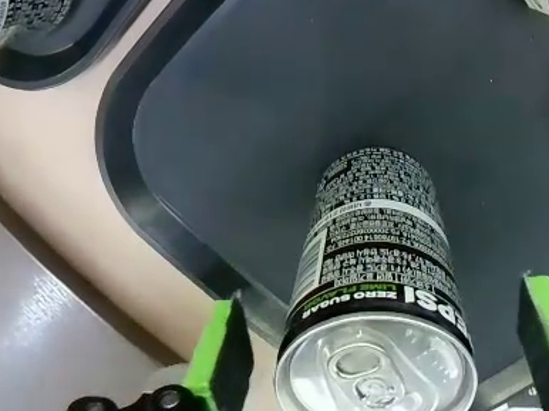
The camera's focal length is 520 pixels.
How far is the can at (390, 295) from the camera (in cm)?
13.8
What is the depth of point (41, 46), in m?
0.209
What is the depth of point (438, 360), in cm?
11.6
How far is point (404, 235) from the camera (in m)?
0.146
